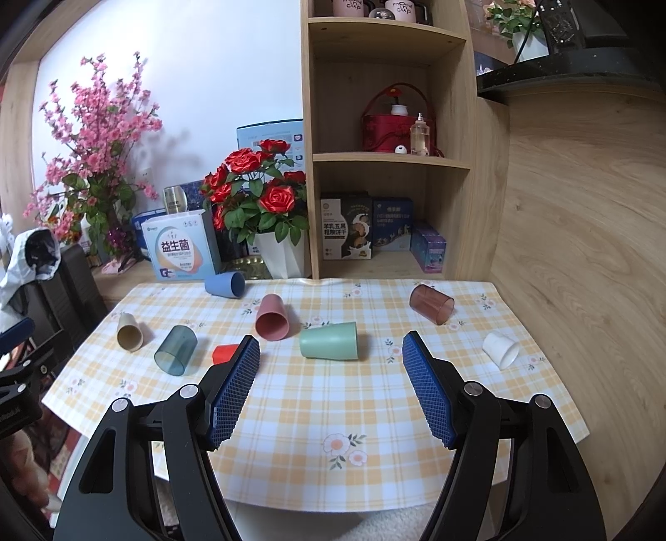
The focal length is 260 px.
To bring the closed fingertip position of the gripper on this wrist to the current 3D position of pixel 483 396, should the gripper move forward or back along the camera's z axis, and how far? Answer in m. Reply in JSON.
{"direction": "back", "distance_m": 0.063}

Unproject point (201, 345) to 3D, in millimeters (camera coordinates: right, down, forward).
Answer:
(-279, 151, 503)

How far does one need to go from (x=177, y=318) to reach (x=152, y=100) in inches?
38.76

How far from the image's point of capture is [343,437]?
0.328 meters

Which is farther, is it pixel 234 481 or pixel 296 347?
pixel 296 347

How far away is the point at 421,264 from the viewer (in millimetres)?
843

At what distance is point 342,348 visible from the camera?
1.441 feet

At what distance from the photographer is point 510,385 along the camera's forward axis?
1.200 feet

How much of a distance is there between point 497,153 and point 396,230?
480 millimetres

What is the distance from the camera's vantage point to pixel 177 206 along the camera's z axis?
80.6 cm

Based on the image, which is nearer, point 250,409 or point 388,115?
point 250,409

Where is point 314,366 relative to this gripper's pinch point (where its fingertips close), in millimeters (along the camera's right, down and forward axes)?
(-29, 130, 329)

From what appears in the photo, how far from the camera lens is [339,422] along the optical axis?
352mm

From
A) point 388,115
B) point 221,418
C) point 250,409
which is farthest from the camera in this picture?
point 388,115

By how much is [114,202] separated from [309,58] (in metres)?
1.088

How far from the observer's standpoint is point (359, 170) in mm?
893

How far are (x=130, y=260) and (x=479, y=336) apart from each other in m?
1.383

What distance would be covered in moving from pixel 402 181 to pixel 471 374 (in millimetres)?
735

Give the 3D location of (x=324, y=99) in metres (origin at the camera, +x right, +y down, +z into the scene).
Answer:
(-0.017, -0.630, 0.759)

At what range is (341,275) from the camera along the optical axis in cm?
81.5

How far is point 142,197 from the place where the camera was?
95.1 cm

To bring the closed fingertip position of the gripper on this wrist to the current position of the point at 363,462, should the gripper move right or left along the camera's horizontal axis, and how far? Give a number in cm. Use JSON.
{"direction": "right", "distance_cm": 4.7}

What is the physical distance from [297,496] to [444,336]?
42.4cm

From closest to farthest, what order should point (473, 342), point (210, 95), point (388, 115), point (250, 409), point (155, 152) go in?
point (250, 409), point (473, 342), point (388, 115), point (210, 95), point (155, 152)

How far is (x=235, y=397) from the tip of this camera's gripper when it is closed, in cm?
5.9

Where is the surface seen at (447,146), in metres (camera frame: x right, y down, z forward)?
(0.361, -0.397, 0.649)

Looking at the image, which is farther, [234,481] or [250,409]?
[250,409]
